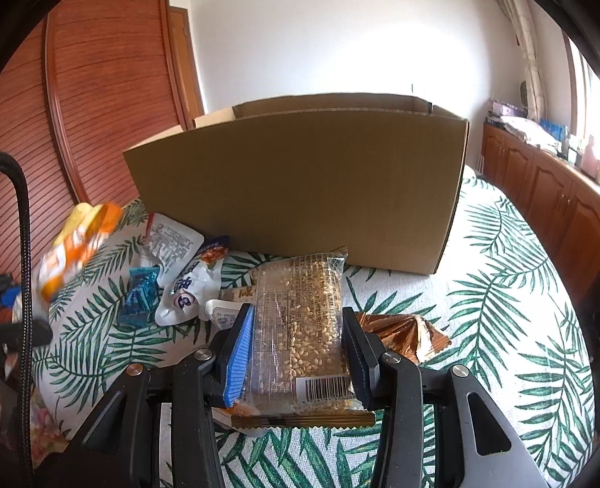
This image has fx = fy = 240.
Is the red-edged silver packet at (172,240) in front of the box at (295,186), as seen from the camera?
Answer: no
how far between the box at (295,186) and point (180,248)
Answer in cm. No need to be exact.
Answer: about 13cm
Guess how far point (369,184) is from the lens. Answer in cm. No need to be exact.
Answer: about 14cm
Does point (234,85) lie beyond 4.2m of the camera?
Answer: no
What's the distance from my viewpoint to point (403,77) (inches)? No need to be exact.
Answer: about 54in
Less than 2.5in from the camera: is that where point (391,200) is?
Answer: no
